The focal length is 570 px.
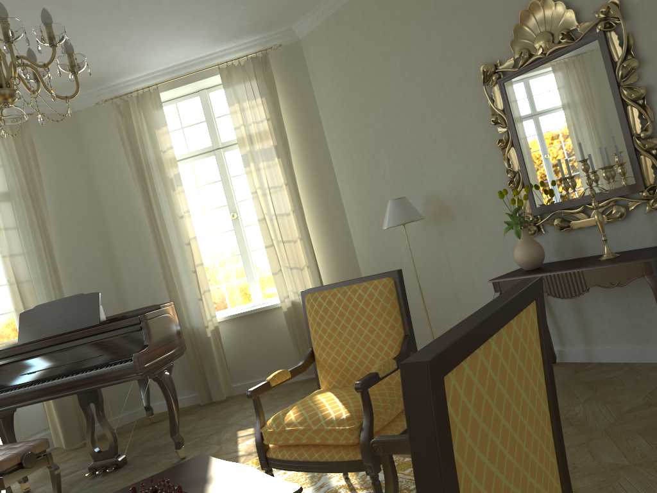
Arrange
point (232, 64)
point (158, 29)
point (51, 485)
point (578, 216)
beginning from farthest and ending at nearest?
point (232, 64) > point (158, 29) > point (51, 485) > point (578, 216)

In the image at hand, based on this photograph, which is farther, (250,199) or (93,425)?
(250,199)

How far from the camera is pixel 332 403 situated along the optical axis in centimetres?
264

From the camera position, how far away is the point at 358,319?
296cm

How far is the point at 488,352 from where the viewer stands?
3.38ft

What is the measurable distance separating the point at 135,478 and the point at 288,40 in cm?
440

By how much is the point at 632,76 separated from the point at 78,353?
4.31 meters

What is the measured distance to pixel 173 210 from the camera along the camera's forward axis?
6053mm

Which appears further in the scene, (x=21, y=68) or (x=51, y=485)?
(x=51, y=485)

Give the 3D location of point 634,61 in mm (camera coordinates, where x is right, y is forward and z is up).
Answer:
(1867, 3475, 1126)

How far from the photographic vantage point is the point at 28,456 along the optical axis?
3.52 meters

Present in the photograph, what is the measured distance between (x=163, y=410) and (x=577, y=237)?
4.65 m

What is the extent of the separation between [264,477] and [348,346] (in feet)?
3.18

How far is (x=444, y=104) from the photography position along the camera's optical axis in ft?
15.5

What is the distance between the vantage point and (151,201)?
611 cm

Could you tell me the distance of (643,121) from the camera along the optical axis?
3.56m

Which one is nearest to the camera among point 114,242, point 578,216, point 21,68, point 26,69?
point 21,68

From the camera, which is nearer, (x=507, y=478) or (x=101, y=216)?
(x=507, y=478)

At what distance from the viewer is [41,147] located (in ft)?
20.1

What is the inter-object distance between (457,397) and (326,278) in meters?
5.15

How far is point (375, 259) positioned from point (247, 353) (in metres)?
1.75

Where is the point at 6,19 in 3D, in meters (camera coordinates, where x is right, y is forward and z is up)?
(-1.20, 2.12, 0.84)

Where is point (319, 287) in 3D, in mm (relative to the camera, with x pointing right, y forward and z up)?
(-52, 3167, -230)
